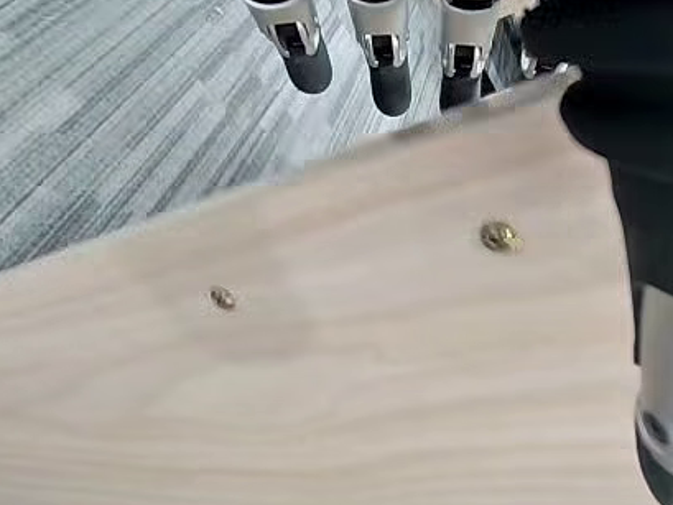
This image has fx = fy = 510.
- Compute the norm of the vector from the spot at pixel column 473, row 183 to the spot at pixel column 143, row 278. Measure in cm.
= 12
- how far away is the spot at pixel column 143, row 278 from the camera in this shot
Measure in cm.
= 19
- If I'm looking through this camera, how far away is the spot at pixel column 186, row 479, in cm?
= 26
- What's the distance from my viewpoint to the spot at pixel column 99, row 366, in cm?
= 23
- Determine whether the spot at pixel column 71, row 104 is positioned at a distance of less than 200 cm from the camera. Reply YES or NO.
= YES
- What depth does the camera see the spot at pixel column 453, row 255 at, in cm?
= 13
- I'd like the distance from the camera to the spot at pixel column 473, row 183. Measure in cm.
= 12
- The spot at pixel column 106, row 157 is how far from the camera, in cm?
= 83
